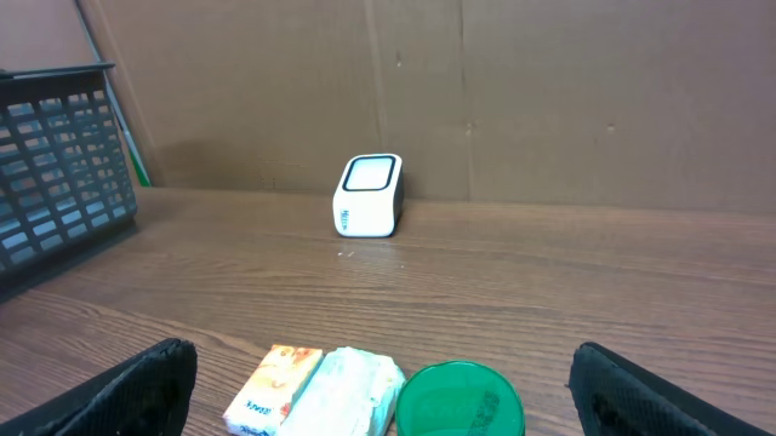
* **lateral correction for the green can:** Right
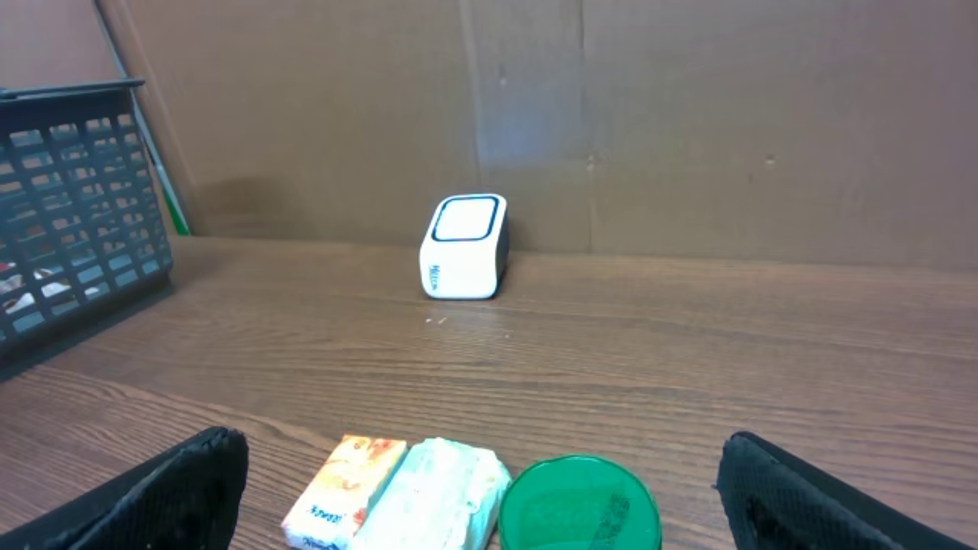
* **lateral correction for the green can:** Right
